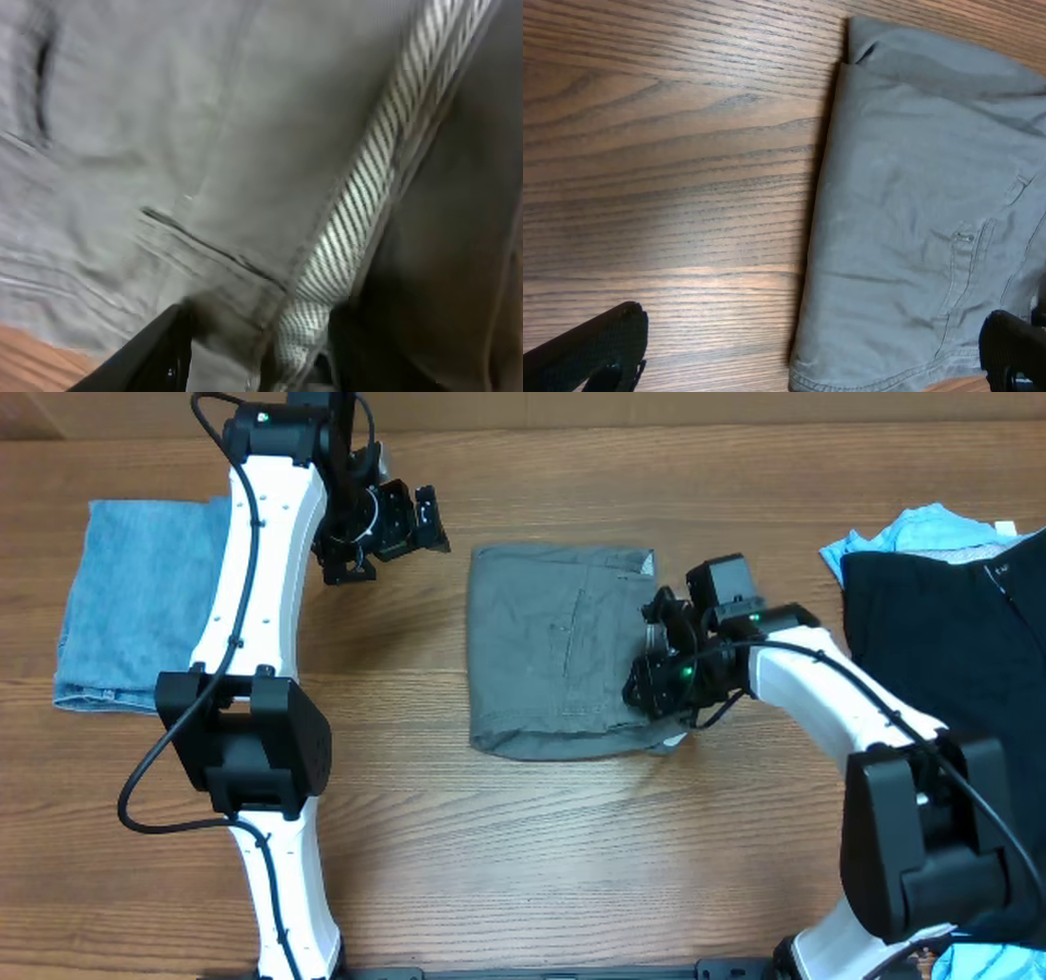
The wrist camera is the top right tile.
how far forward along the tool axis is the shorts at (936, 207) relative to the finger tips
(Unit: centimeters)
In the pointing direction, the distance still to close between the jaws and the shorts at (936, 207) is 17.6 cm.
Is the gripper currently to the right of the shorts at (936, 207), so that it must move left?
no
